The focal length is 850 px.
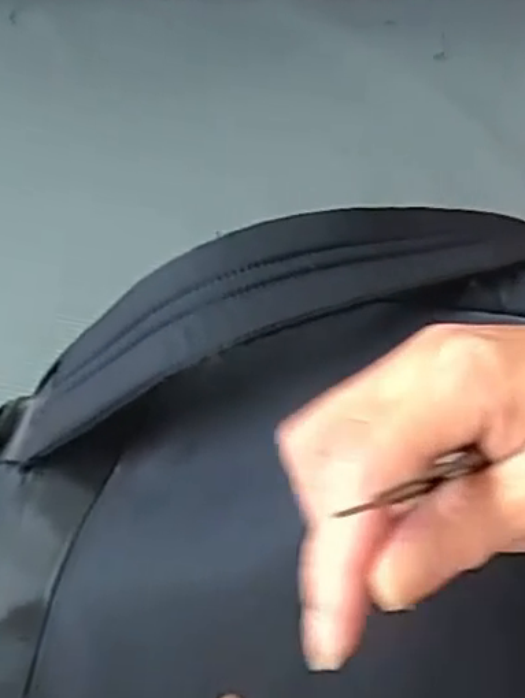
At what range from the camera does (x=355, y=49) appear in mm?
537

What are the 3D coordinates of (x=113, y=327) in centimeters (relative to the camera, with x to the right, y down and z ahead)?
(-6.0, -1.0, 36.0)

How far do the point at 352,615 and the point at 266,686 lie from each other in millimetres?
113

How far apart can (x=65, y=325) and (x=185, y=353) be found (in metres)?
0.223

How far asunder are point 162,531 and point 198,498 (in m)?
0.017

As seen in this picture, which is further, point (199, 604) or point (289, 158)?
point (289, 158)

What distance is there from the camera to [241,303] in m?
0.329

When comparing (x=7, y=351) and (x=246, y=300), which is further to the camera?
(x=7, y=351)

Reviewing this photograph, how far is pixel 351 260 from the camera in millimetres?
345

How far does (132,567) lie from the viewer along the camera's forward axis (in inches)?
13.28

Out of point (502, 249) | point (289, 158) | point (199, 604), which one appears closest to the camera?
point (199, 604)

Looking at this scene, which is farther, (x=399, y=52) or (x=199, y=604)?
(x=399, y=52)

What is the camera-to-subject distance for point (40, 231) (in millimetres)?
517

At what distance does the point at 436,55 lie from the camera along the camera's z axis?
530mm

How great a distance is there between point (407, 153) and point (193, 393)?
22.2 centimetres

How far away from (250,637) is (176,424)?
0.282 feet

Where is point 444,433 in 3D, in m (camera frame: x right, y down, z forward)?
(0.044, 0.020, 0.207)

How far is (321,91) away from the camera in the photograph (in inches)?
20.59

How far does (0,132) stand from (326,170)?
0.199m

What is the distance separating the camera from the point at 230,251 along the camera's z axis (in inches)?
13.37

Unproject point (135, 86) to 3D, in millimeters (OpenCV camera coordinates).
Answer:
(-79, -161, 517)

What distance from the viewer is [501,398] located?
205mm

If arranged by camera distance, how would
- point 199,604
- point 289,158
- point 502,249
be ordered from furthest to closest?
point 289,158
point 502,249
point 199,604
